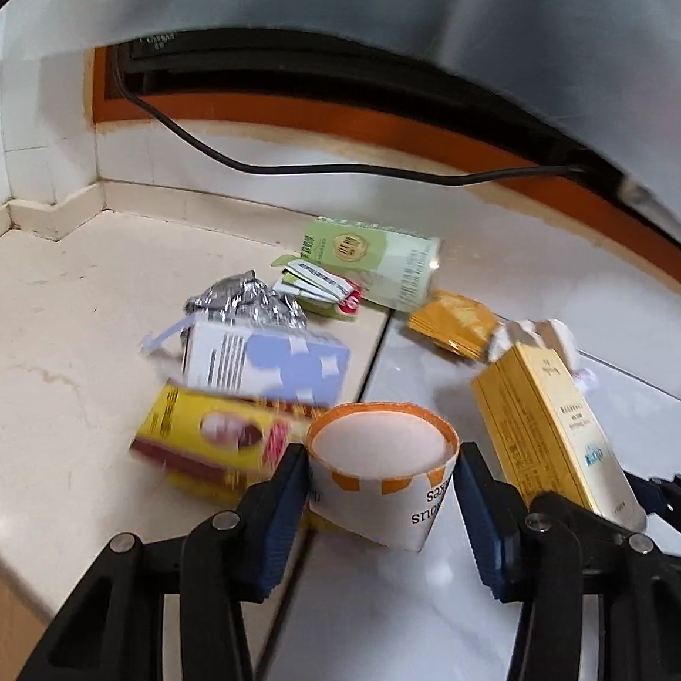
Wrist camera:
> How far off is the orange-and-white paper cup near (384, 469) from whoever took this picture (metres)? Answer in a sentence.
The camera is separated from the orange-and-white paper cup near (384, 469) by 0.105 metres.
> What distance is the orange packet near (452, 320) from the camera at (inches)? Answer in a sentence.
The orange packet near (452, 320) lies at roughly 10.0 inches from the camera.
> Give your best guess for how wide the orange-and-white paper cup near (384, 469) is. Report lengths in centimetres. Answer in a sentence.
The real width of the orange-and-white paper cup near (384, 469) is roughly 4.7 centimetres.
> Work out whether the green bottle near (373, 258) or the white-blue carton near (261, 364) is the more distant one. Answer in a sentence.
Between the green bottle near (373, 258) and the white-blue carton near (261, 364), the greater distance from the camera belongs to the green bottle.
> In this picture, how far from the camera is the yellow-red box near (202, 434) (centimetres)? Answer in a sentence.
The yellow-red box near (202, 434) lies at roughly 15.8 centimetres from the camera.
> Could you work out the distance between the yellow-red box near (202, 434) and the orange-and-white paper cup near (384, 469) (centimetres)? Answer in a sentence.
The actual distance between the yellow-red box near (202, 434) and the orange-and-white paper cup near (384, 469) is close to 10.1 centimetres.
